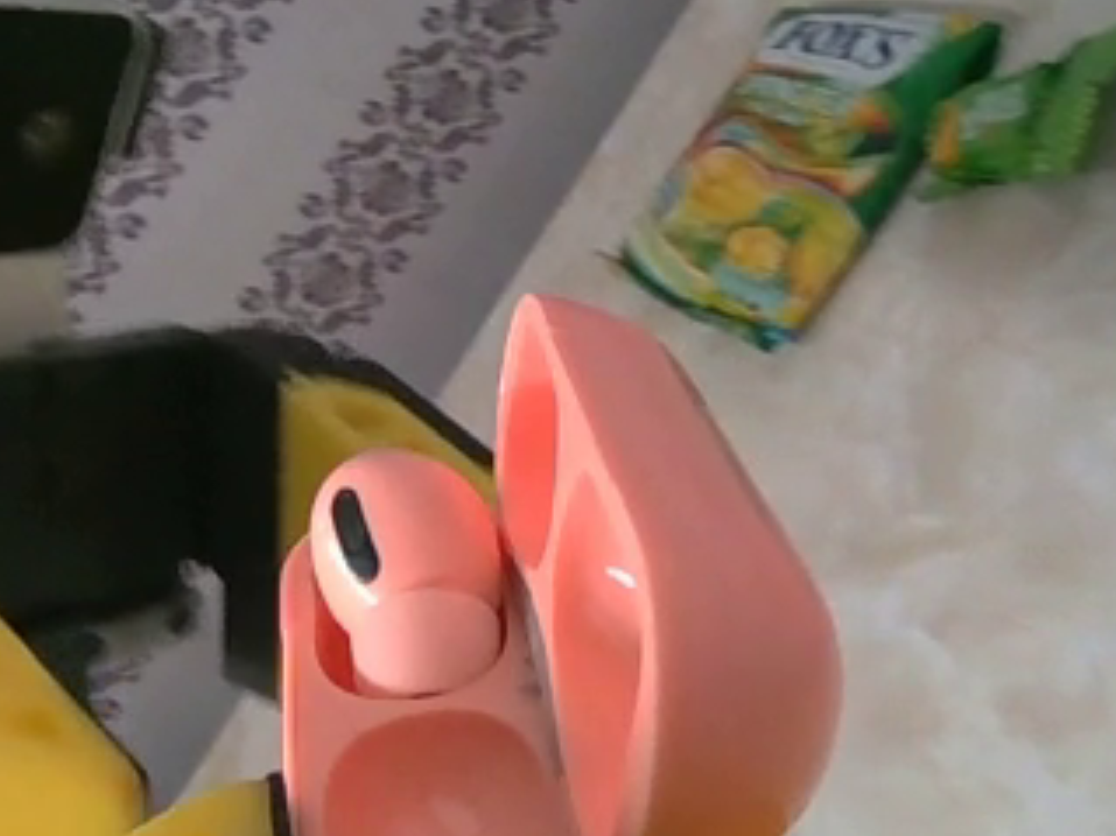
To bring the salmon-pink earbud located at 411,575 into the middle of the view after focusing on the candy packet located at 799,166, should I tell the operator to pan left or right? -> left
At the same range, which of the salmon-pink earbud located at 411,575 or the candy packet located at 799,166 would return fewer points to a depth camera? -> the salmon-pink earbud
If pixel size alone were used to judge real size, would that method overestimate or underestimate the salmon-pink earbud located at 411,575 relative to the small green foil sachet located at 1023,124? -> overestimate
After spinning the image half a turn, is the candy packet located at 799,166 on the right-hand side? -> no
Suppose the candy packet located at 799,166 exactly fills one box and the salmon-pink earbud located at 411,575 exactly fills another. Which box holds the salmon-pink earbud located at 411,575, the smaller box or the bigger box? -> the smaller box
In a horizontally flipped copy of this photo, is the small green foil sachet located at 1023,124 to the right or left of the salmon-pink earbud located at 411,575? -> left
